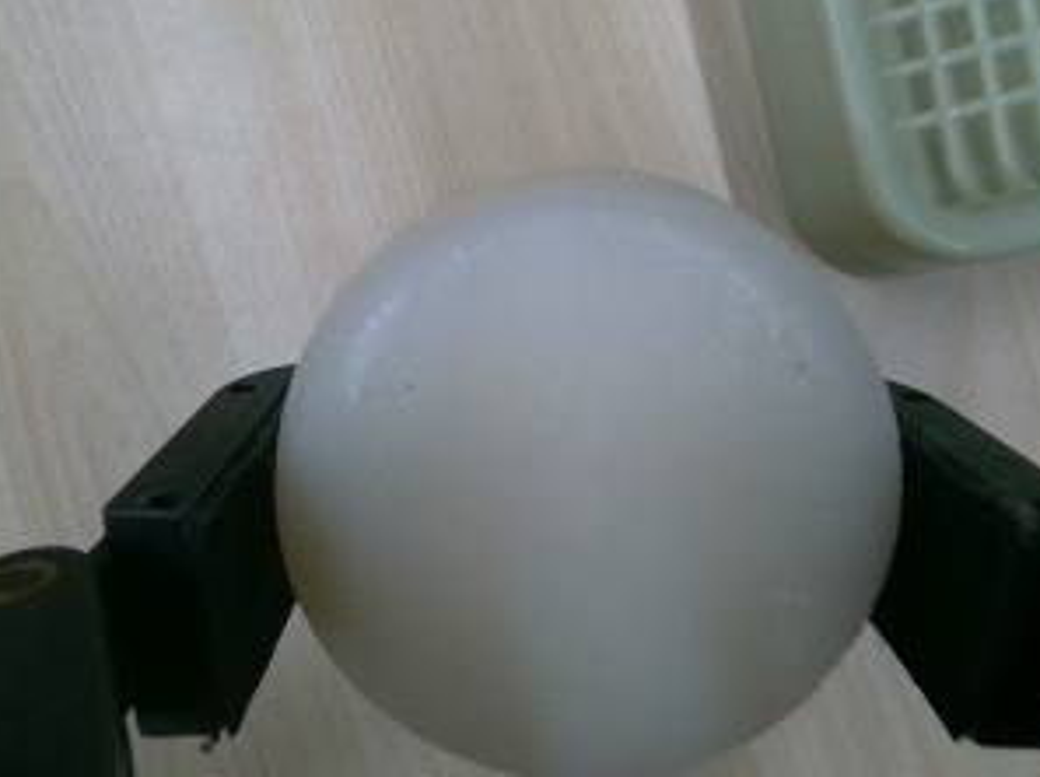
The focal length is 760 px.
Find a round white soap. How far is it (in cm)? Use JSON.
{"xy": [590, 488], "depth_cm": 7.0}
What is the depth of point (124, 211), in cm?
16.4
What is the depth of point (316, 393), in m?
0.073
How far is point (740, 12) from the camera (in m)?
0.155
